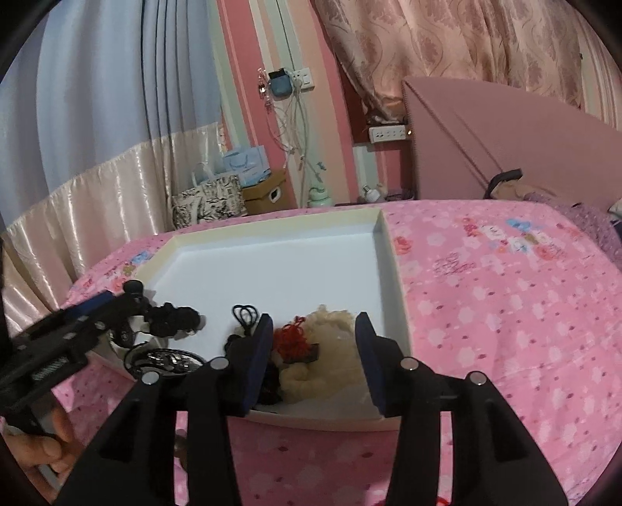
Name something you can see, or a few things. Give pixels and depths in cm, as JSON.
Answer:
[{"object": "cream scrunchie", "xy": [323, 366], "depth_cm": 14.1}, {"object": "cardboard box", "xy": [264, 193], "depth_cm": 85.2}]

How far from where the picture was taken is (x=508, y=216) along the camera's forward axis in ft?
0.857

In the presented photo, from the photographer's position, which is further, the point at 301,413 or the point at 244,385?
the point at 301,413

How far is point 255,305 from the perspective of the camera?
9.20 inches

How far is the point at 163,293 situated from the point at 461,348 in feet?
1.131

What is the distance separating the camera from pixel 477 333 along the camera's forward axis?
0.145 m

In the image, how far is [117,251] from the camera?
18.84 inches

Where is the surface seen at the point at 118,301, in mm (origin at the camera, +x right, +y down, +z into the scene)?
(-145, 35, 134)

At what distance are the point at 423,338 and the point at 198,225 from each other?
1.506ft

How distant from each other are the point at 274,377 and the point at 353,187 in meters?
0.959

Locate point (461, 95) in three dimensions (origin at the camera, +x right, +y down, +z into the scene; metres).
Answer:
(0.561, -0.598, 0.616)

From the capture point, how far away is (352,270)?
25.0cm

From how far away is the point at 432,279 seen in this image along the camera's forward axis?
208 millimetres

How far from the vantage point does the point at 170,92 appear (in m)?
0.559

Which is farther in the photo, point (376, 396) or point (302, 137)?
point (302, 137)

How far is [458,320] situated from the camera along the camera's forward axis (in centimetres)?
16.2

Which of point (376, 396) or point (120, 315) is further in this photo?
point (120, 315)

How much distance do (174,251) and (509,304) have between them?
1.479 ft
